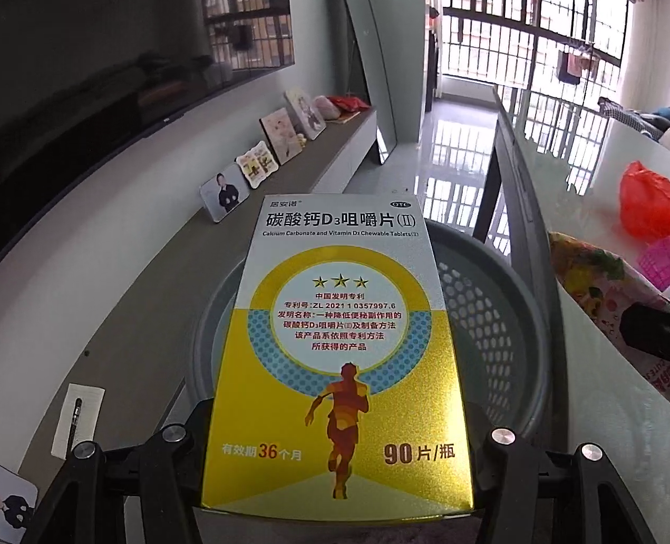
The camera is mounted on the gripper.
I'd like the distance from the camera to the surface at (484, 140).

approximately 90.6 in

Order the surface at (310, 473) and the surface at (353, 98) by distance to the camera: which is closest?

the surface at (310, 473)

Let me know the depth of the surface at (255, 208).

approximately 36.4 in

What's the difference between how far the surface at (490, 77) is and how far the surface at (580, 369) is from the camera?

approximately 109.8 in

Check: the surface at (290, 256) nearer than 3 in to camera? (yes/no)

no

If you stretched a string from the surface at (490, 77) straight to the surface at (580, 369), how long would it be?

approximately 157.0 in

